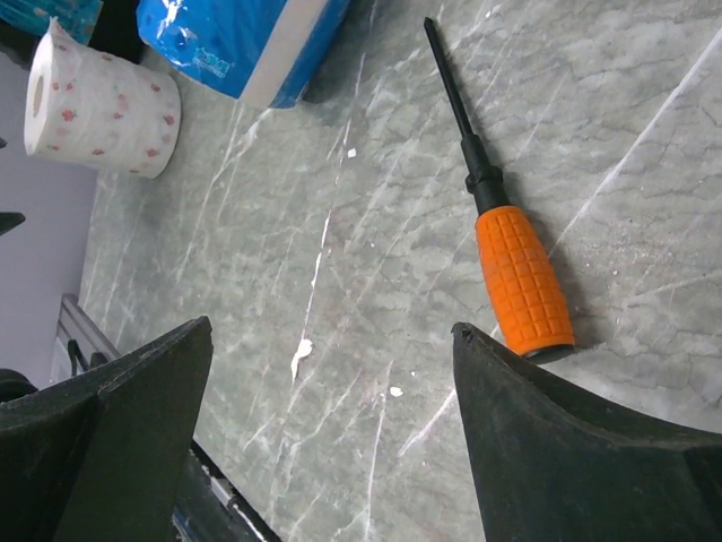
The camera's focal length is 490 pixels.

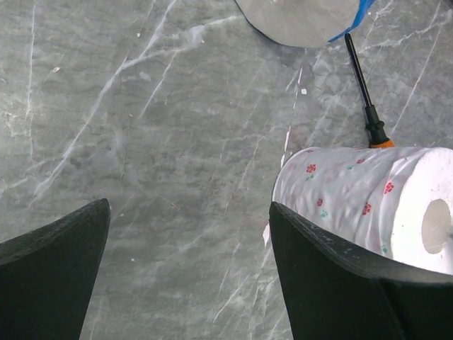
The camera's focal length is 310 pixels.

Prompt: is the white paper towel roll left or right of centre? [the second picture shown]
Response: Right.

